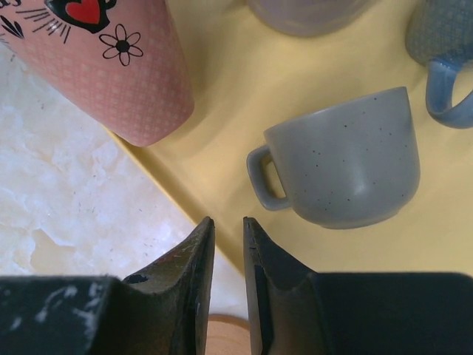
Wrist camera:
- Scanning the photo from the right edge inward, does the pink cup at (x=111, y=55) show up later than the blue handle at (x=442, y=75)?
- Yes.
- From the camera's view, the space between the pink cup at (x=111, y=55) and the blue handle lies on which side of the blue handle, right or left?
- Left.
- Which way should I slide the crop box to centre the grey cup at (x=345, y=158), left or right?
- Right.
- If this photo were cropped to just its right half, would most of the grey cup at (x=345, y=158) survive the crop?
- Yes.
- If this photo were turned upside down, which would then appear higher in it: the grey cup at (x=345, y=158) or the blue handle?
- The grey cup.
